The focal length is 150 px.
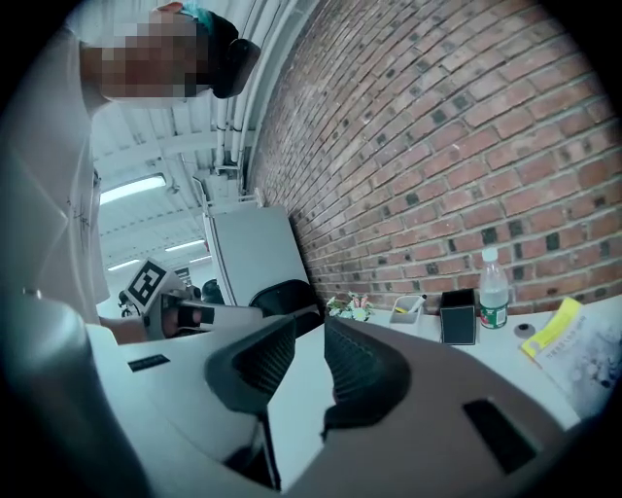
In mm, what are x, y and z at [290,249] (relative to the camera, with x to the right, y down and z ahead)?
(-148, 23, 1001)

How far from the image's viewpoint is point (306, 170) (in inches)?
32.94

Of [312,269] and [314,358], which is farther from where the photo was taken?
[312,269]

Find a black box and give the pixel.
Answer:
(457, 318)

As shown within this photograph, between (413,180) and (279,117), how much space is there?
1.137 meters

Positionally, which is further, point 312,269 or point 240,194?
point 240,194

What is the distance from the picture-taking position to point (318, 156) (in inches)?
28.25

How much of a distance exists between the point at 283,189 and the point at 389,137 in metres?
0.923

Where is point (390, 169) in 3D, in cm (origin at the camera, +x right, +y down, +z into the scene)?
(27.0, -26.3, 43.8)

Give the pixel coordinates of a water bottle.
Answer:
(492, 289)

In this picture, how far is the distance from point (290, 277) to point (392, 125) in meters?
0.934

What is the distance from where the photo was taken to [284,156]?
1.017 meters

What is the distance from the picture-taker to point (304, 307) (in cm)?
91.0

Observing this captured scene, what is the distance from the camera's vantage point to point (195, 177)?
1.774m

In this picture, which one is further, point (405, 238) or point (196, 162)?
point (196, 162)

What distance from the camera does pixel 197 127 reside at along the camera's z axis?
123.5 centimetres

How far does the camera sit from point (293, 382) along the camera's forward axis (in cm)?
34.9

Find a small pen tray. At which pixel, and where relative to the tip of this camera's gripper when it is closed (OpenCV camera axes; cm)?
(409, 309), offset (35.2, 17.1, 33.2)

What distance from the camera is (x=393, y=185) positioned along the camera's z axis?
44.8 centimetres

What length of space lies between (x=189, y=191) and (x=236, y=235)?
2.382 metres
